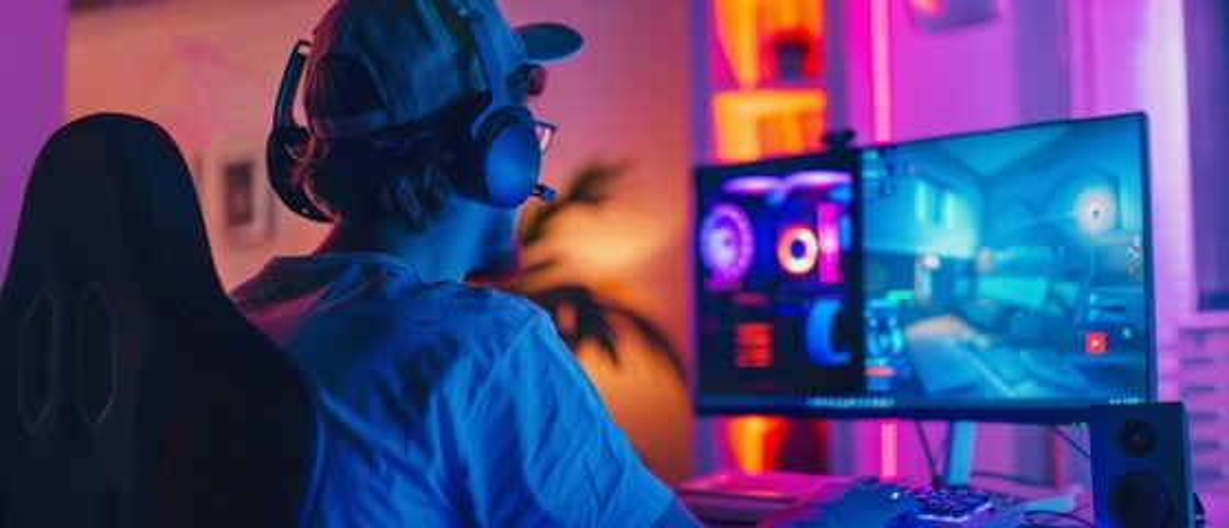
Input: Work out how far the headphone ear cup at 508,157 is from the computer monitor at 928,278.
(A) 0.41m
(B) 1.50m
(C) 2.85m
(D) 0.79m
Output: (D) 0.79m
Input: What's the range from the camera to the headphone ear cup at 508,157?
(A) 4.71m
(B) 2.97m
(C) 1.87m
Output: (C) 1.87m
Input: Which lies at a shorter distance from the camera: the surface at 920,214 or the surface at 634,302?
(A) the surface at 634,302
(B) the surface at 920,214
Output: (B) the surface at 920,214
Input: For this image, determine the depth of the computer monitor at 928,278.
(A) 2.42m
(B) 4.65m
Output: (A) 2.42m
